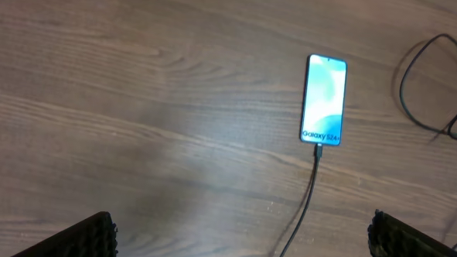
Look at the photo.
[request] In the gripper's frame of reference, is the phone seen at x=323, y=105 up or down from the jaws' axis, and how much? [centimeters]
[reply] 7.1 cm down.
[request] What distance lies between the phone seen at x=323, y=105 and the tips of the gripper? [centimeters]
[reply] Approximately 39.2 cm.
